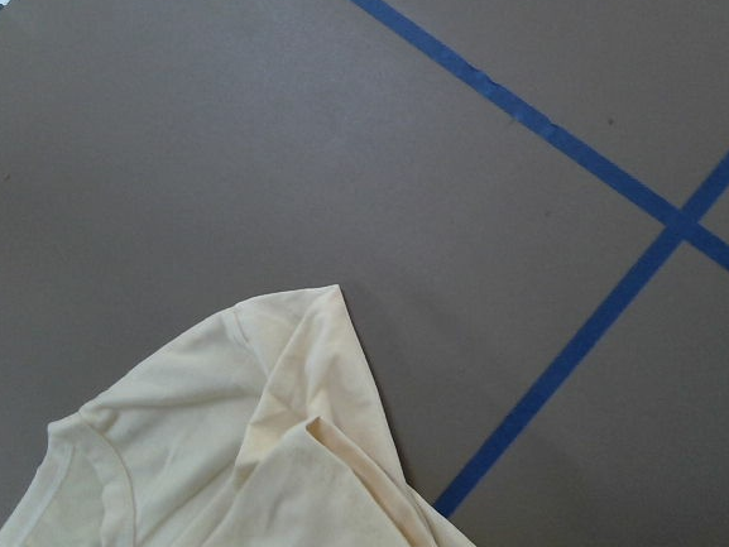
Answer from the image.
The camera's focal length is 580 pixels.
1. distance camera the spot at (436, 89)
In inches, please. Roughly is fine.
Approximately 12 inches.
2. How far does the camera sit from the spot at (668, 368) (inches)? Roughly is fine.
Depth: 11 inches.
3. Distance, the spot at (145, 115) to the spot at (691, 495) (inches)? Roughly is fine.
About 14 inches apart.
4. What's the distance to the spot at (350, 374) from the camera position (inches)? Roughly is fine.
12 inches.
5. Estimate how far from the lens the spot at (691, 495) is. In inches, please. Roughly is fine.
Estimated at 11 inches.
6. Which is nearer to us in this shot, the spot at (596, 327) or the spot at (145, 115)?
The spot at (596, 327), I think.
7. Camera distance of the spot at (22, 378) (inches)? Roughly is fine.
14 inches.
